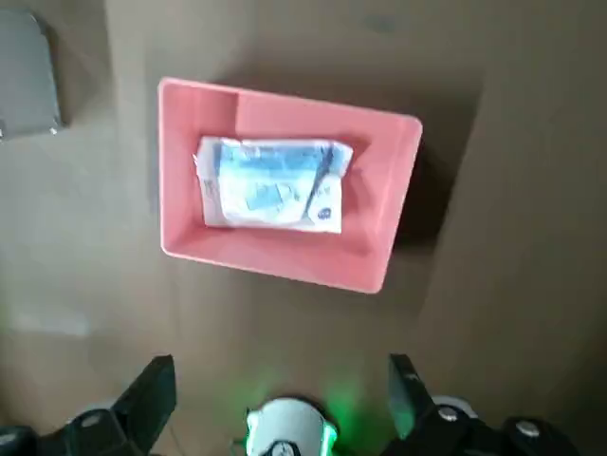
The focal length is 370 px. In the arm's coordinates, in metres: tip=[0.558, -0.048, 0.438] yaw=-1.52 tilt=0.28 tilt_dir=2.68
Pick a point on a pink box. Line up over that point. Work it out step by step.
Pink box: at (348, 260)
Spot straight below the gripper: (339, 168)
Offset right in the picture ≈ 0.020 m
Offset up in the picture ≈ -0.145 m
Picture right, in the arm's axes = (cos(yaw), sin(yaw)) = (cos(-1.52), sin(-1.52)) = (0.051, -0.999)
Picture up, in the arm's axes = (-sin(yaw), cos(yaw)) = (0.999, 0.051)
Move = offset right · picture right + offset up · picture up = 0.020 · (0.051, -0.999) + (-0.145) · (0.999, 0.051) = (-0.144, -0.027) m
New position = tip + move = (0.558, -0.048) + (-0.144, -0.027) = (0.414, -0.075) m
Length of the move = √((-0.144)² + (-0.027)²) = 0.147 m
Lined up to begin with (within 0.02 m)? 0.147 ≥ 0.02, so no
